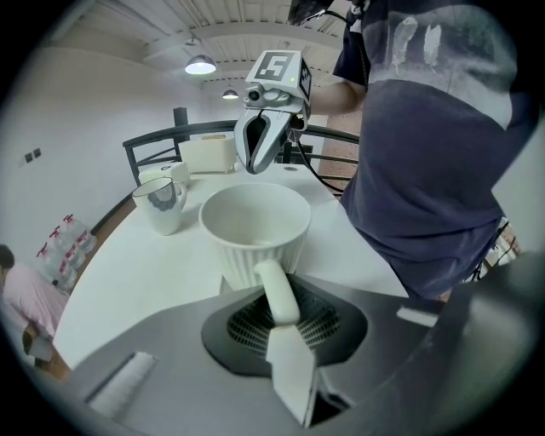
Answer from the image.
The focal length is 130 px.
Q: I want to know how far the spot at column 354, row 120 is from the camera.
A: 243.6 centimetres.
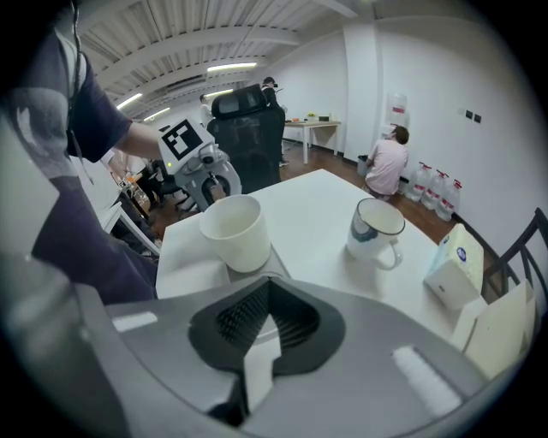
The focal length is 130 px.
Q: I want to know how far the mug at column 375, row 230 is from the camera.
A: 14.0 centimetres.
